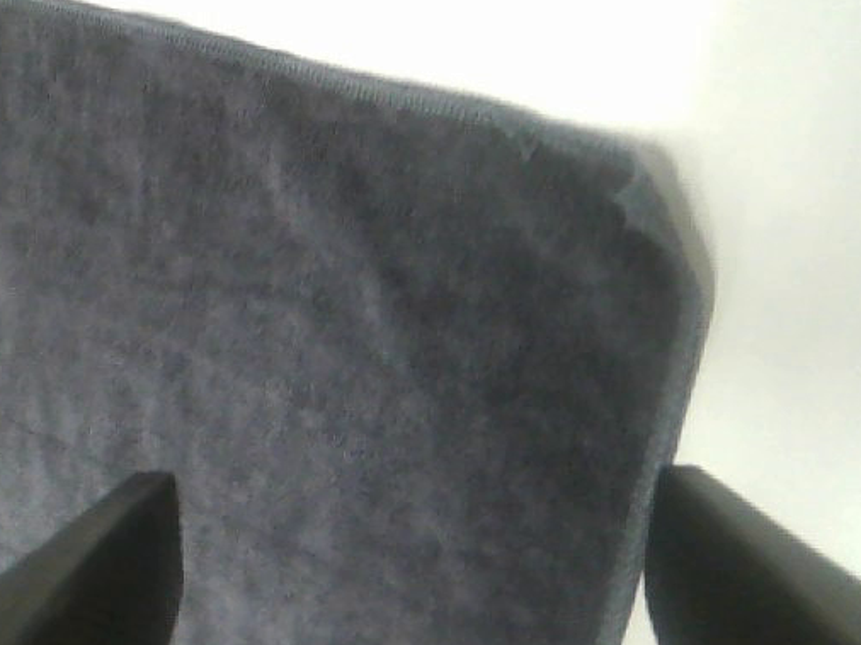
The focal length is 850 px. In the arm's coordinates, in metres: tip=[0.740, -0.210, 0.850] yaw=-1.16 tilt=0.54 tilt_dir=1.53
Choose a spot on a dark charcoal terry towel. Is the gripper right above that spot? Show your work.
Dark charcoal terry towel: at (393, 313)
Spot straight below the gripper: (603, 381)
Gap right in the picture ≈ -0.059 m
Gap up in the picture ≈ 0.013 m
Picture right, in the arm's axes = (cos(yaw), sin(yaw)) = (cos(-1.16), sin(-1.16)) = (0.399, -0.917)
Picture up, in the arm's axes = (-sin(yaw), cos(yaw)) = (0.917, 0.399)
Move = gap right × picture right + gap up × picture up = -0.059 × (0.399, -0.917) + 0.013 × (0.917, 0.399) = (-0.012, 0.059) m
New position = tip + move = (0.740, -0.210) + (-0.012, 0.059) = (0.728, -0.151) m
Distance to move = √((-0.012)² + 0.059²) = 0.060 m
Lined up (within 0.02 m)? 0.060 ≥ 0.02, so no
